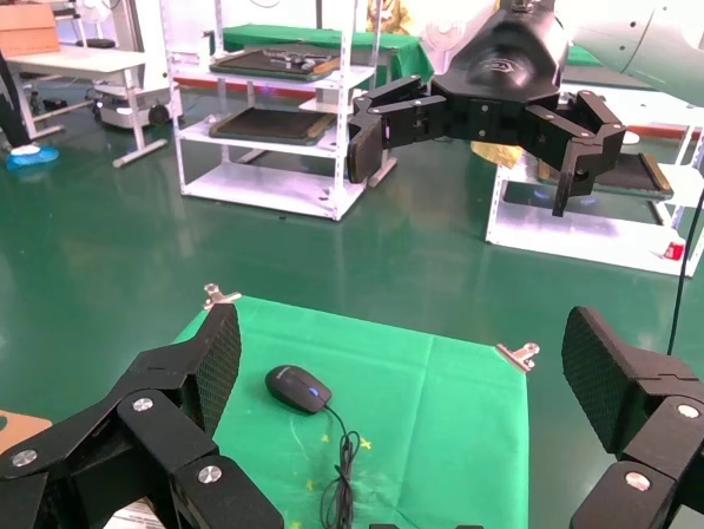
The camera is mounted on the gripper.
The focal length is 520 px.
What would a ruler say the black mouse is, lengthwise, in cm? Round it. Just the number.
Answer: 10
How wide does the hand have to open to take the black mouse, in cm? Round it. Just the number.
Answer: 6
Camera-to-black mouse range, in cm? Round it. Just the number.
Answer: 75
